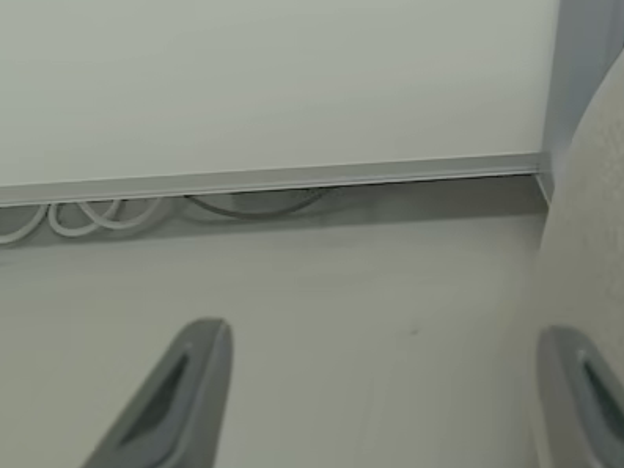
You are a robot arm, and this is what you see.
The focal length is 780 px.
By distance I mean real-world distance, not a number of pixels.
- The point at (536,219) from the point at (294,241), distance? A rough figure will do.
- Measured in 3D, the distance from the point at (536,219) to the point at (294,241) is 22 centimeters.
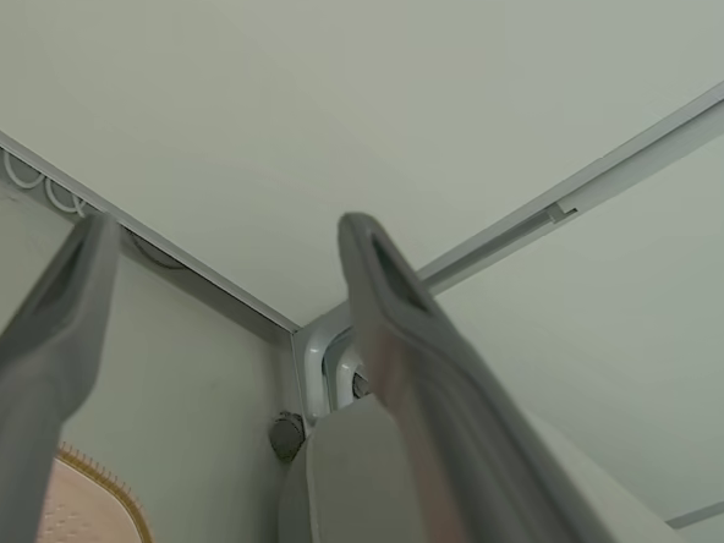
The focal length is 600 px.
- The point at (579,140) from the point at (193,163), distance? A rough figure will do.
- Measured in 3D, the distance from the point at (579,140) to the point at (193,163) is 48 centimeters.
